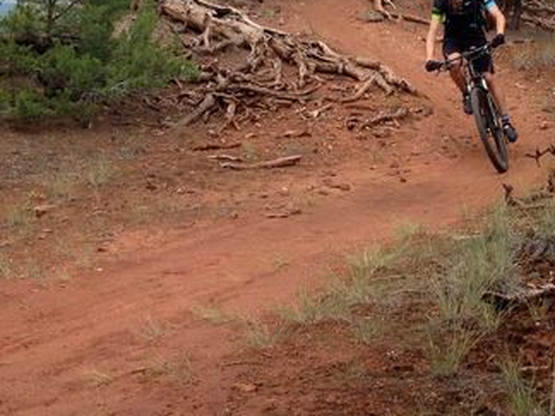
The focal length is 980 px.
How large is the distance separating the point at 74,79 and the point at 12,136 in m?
1.08

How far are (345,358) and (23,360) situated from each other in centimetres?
184

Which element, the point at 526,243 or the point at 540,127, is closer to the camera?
the point at 526,243

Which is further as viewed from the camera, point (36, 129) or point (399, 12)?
point (399, 12)

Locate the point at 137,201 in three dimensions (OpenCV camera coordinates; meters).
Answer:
(-1.37, -0.07, 9.68)

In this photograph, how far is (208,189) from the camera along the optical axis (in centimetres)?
1032

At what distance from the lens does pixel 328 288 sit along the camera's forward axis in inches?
240

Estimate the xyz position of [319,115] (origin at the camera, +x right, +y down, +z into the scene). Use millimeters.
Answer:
(579, -1279, 13424)

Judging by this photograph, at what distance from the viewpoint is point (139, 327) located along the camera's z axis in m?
5.83

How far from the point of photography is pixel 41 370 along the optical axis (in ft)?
17.4

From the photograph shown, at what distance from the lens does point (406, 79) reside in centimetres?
1572

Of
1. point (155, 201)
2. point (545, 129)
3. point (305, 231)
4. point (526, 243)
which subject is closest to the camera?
point (526, 243)

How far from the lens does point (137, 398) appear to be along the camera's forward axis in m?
4.69

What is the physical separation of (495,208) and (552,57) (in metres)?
10.8

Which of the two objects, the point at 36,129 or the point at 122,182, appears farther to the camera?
the point at 36,129

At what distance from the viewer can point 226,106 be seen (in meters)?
13.8

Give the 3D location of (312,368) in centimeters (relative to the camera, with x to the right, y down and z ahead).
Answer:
(17, 76, 475)

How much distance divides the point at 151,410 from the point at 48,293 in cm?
252

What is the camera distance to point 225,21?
16.9 metres

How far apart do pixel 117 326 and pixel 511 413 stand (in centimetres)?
277

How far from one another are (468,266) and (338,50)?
11930 millimetres

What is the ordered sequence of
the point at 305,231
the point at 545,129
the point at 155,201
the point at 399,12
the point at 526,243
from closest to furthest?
the point at 526,243
the point at 305,231
the point at 155,201
the point at 545,129
the point at 399,12

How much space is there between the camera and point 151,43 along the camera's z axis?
13.3 meters
